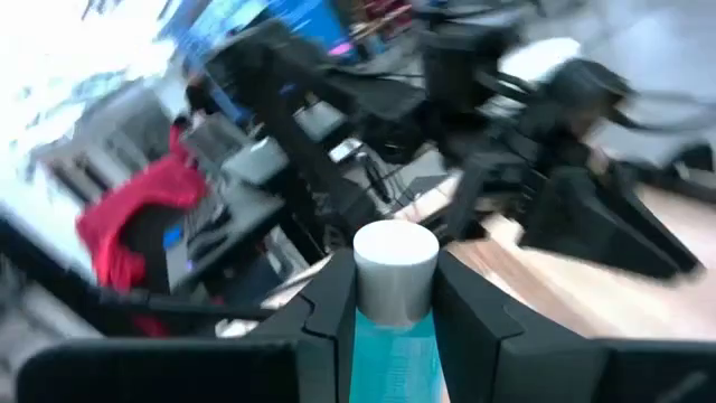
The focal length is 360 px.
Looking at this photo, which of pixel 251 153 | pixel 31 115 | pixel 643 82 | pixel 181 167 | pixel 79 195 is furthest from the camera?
pixel 79 195

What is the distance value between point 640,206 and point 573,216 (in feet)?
0.175

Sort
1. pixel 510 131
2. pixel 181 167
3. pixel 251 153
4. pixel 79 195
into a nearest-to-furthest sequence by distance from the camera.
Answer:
pixel 510 131, pixel 251 153, pixel 181 167, pixel 79 195

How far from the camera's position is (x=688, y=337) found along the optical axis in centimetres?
32.3

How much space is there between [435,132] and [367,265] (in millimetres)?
259

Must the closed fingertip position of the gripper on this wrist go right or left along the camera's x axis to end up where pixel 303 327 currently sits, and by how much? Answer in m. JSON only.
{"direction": "left", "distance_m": 0.020}

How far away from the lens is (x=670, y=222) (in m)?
0.420

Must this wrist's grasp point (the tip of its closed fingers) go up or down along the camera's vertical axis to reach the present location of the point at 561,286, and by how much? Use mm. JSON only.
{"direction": "down", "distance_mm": 79}

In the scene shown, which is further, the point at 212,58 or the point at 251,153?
the point at 251,153

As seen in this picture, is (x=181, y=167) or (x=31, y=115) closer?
(x=181, y=167)

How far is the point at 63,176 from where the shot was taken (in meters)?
3.858

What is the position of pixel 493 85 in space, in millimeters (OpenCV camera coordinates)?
(102, -88, 271)

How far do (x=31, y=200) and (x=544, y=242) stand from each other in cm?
480.9

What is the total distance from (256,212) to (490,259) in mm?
691

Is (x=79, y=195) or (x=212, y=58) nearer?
(x=212, y=58)

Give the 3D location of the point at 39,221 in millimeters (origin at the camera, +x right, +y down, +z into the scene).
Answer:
(-3230, 179, 3657)

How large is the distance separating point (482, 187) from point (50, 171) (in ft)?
16.030

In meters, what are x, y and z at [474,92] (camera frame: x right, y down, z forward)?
(0.089, -0.085, 0.276)

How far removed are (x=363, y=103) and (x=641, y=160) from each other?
41.1cm

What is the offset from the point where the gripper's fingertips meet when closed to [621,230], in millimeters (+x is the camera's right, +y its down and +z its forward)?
(137, -4, 93)

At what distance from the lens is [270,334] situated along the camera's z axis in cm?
6.0

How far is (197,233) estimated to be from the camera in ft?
3.451

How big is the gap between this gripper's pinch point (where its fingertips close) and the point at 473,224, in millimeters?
133

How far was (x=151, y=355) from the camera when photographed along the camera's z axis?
0.035 metres

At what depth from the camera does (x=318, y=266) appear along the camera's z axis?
2.452 feet

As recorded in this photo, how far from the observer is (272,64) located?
0.410m

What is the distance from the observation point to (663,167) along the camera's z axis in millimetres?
453
